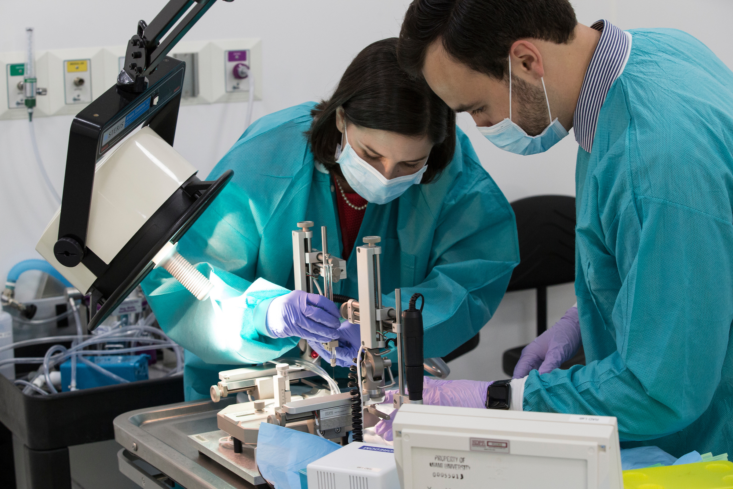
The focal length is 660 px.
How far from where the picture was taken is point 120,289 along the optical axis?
997mm

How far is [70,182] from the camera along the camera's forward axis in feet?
3.17

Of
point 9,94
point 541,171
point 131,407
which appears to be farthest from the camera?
point 541,171

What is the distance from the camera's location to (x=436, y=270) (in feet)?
5.04

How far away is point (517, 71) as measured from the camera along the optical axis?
41.6 inches

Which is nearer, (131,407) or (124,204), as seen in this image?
(124,204)

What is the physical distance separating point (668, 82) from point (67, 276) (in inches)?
37.5

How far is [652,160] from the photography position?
2.98 ft

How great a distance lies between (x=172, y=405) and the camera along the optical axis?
1433 millimetres

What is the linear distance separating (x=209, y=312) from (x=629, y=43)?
0.91 m

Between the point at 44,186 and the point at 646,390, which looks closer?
the point at 646,390

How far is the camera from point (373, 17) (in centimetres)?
258

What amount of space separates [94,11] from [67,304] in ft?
3.20

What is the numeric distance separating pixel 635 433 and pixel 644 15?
7.90 feet

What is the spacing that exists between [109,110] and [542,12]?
0.67m

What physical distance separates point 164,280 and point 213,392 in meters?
0.28

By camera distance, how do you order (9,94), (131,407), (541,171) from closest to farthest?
(131,407) < (9,94) < (541,171)

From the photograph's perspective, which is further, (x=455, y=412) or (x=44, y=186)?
(x=44, y=186)

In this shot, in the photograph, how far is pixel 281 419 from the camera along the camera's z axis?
1.12 m

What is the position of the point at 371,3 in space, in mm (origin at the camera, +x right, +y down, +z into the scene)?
(21, -934, 2574)

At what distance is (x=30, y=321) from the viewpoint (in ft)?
6.90

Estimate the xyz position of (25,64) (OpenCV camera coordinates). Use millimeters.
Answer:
(-1109, -584, 2156)

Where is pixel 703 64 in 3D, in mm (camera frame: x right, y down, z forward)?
(537, -286, 1057)
